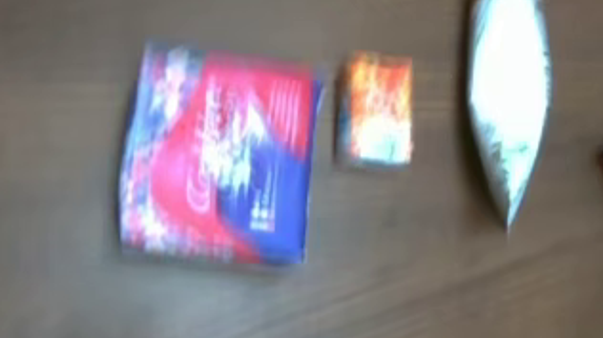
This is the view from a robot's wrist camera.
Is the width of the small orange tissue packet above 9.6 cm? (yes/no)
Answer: no
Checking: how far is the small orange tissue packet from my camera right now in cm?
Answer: 46.6 cm
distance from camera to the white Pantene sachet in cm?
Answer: 48.3 cm
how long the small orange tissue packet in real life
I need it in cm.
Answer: 8.6 cm
